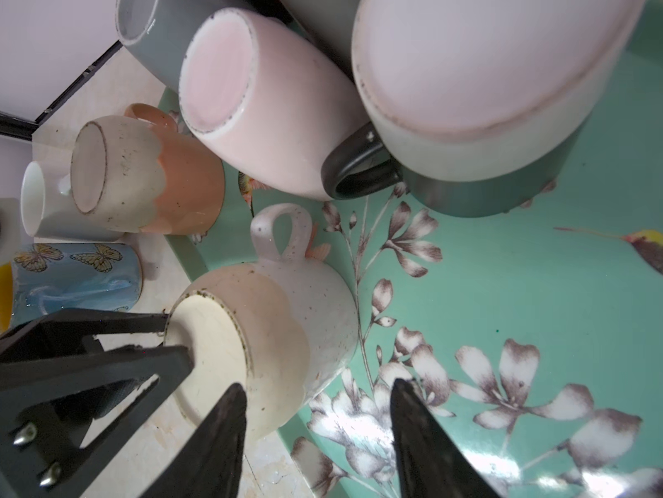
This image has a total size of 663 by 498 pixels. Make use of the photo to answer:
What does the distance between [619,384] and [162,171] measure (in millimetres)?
297

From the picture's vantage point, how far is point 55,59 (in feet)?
1.38

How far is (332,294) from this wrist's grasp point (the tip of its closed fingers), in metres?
0.09

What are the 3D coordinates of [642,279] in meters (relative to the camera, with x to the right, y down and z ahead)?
(0.141, 0.013, 0.136)

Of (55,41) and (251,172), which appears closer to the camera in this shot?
(251,172)

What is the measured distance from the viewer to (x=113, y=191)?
189 mm

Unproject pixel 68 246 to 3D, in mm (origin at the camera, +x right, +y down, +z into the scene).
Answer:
(-290, -3, 291)

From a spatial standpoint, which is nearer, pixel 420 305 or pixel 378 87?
pixel 378 87

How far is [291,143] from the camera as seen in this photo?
0.13 metres

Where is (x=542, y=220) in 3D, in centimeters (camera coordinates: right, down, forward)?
(10.9, -1.4, 15.1)

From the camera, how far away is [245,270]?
0.15m

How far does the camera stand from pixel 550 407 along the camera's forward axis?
15.3 centimetres

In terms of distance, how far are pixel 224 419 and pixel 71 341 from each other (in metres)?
0.15

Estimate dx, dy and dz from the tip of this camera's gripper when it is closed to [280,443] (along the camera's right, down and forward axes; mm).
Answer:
(-38, 108, 147)

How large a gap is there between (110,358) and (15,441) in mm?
39

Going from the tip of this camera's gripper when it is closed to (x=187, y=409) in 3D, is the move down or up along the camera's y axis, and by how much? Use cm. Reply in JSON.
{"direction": "down", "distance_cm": 3.4}

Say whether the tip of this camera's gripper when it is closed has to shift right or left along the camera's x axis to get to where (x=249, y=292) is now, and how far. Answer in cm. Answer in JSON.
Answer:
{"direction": "left", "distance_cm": 3.5}

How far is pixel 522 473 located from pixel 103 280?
38.8 cm

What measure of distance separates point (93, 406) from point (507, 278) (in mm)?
253

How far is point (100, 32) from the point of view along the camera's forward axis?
38.6 centimetres

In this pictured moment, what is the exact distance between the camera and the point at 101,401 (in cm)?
16.7

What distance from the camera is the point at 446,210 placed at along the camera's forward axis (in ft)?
0.51

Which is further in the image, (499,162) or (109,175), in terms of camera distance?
(109,175)

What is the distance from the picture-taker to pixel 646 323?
0.446ft

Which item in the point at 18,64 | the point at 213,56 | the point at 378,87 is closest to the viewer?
the point at 378,87

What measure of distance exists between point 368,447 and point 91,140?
0.953 feet

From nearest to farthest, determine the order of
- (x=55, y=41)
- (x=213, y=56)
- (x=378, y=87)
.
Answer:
(x=378, y=87) < (x=213, y=56) < (x=55, y=41)
